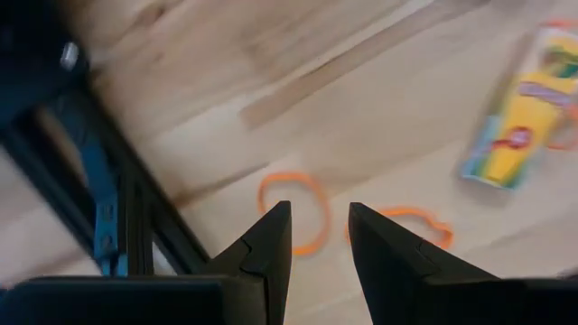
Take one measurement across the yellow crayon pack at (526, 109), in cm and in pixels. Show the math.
Actual span ≈ 3.9 cm
Edge pixels: (500, 93), (555, 127)
Apparent span = √((555 - 500)² + (127 - 93)²) = 65 px
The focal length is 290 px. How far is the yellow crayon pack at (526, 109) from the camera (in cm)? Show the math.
Depth = focal length × actual span / apparent span = 290 × 3.9 / 65 = 17.4 cm
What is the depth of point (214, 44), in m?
0.194
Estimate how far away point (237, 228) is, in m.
0.234
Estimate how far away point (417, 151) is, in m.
0.207
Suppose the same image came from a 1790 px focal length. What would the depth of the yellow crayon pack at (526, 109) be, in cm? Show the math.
Depth = focal length × actual span / apparent span = 1790 × 3.9 / 65 = 107.4 cm
